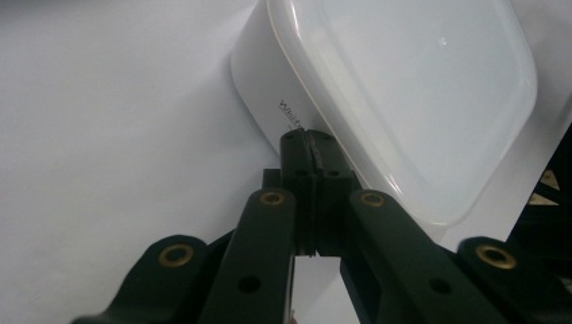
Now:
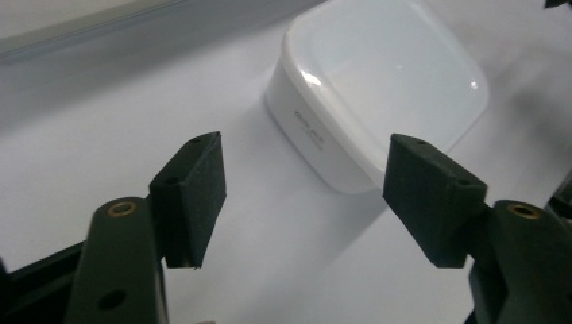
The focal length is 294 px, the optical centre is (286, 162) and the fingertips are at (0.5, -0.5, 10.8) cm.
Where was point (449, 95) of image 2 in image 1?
[497, 95]
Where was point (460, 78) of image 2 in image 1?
[508, 71]
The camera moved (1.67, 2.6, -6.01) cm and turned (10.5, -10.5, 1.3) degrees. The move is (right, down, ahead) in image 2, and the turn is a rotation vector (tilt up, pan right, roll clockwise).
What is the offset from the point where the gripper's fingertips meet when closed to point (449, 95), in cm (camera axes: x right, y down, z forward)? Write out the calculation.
Match in image 1: (497, 95)
Lens distortion: small
With the camera's turn undone = (497, 95) rotated by (-10.5, 10.5, -1.3) degrees = (583, 138)
Disparity in x = 583 - 449 = 134 px
Pixels from centre = 583 - 286 = 297 px
Depth = (focal length · move right - pixels from centre · move ahead) / disparity = (294 · 1.67 - 297 · (-6.01)) / 134 = (490.98 - (-1784.97)) / 134 = 2275.95 / 134 = 17.0 cm
Right of the camera = (x - centre x) · depth / focal length = (449 - 286) · 17.0 / 294 = 9.4 cm
Down from the camera = (y - centre y) · depth / focal length = (95 - 162) · 17.0 / 294 = -3.9 cm
From the fingertips = (right, down, depth) - fingertips = (9.4, -3.9, 17.0) - (0.5, -0.5, 10.8) = (8.9, -3.4, 6.2) cm
Between the fingers? no
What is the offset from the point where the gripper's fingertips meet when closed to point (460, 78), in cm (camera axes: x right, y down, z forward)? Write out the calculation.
Match in image 1: (508, 71)
Lens distortion: small
With the camera's turn undone = (508, 71) rotated by (-10.5, 10.5, -1.3) degrees = (592, 111)
Disparity in x = 592 - 460 = 132 px
Pixels from centre = 592 - 286 = 306 px
Depth = (focal length · move right - pixels from centre · move ahead) / disparity = (294 · 1.67 - 306 · (-6.01)) / 132 = (490.98 - (-1839.06)) / 132 = 2330.04 / 132 = 17.7 cm
Right of the camera = (x - centre x) · depth / focal length = (460 - 286) · 17.7 / 294 = 10.5 cm
Down from the camera = (y - centre y) · depth / focal length = (78 - 162) · 17.7 / 294 = -5.1 cm
From the fingertips = (right, down, depth) - fingertips = (10.5, -5.1, 17.7) - (0.5, -0.5, 10.8) = (10.0, -4.6, 6.9) cm
Between the fingers? no
